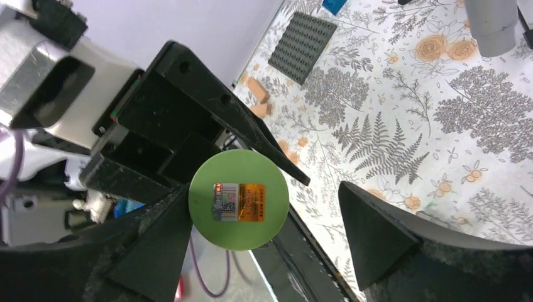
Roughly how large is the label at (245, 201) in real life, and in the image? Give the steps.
Physical span ≈ 2.4 cm
Edge pixels: (213, 201), (264, 202)
Apparent span = √((264 - 213)² + (202 - 201)²) = 51 px
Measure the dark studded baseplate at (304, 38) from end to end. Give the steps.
Physical span ≈ 12.6 cm
Edge pixels: (284, 73), (317, 17)
Apparent span = √((317 - 284)² + (73 - 17)²) = 65 px
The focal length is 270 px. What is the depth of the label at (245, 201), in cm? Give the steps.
Depth = focal length · physical span / apparent span = 270 · 2.4 / 51 = 12.7 cm
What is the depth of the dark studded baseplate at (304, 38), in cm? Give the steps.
Depth = focal length · physical span / apparent span = 270 · 12.6 / 65 = 52.3 cm
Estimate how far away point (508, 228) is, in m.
0.29
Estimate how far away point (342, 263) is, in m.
0.42
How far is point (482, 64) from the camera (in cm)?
33.7
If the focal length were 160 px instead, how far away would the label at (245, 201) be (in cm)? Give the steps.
Depth = focal length · physical span / apparent span = 160 · 2.4 / 51 = 7.5 cm
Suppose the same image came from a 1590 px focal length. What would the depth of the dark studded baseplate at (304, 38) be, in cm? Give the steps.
Depth = focal length · physical span / apparent span = 1590 · 12.6 / 65 = 308.2 cm
